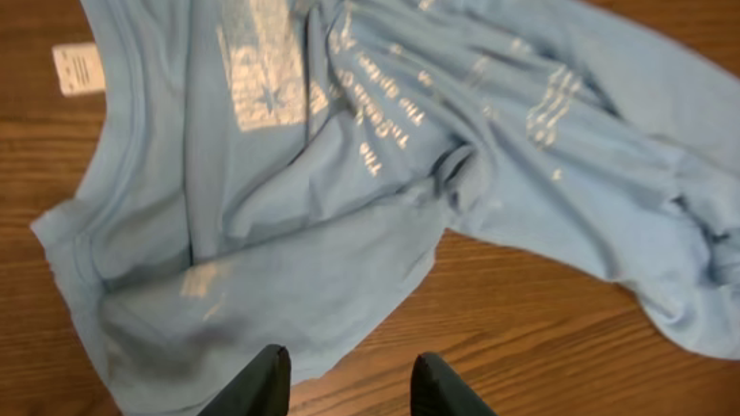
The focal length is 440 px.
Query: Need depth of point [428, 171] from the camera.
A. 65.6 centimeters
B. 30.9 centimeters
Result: B. 30.9 centimeters
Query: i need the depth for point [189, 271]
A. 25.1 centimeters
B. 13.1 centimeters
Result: A. 25.1 centimeters
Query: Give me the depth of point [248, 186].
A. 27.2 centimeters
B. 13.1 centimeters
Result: A. 27.2 centimeters
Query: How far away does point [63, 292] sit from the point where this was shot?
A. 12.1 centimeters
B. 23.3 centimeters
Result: B. 23.3 centimeters
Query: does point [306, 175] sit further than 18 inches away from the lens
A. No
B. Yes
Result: A. No
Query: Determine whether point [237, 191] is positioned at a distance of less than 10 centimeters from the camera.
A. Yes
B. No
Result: B. No
